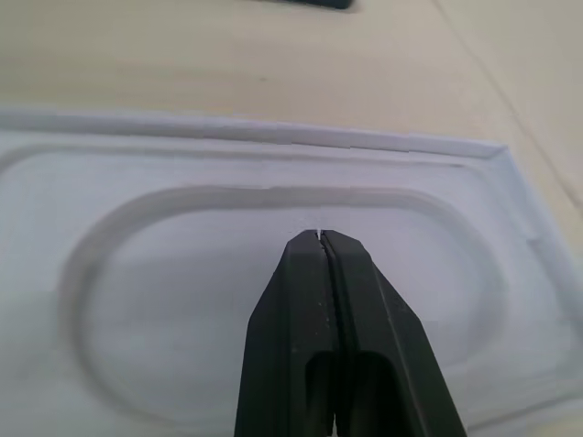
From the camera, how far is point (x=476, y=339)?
10.8 cm
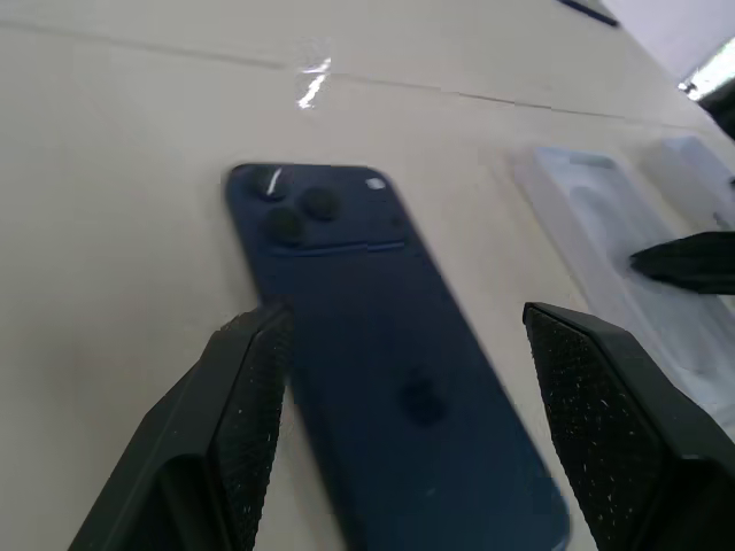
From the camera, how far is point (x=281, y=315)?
9.3 cm
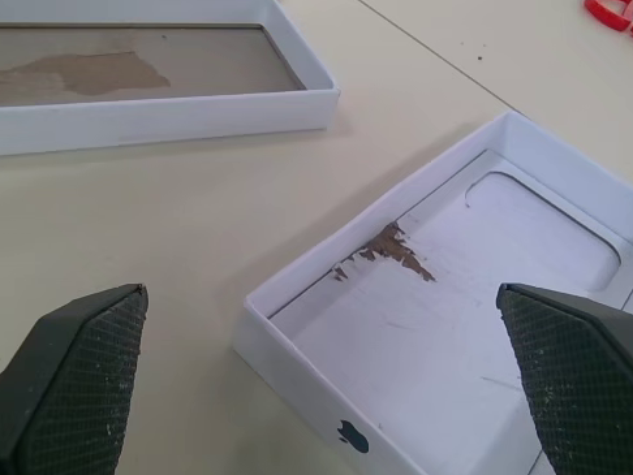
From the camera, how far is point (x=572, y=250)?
26.5 cm
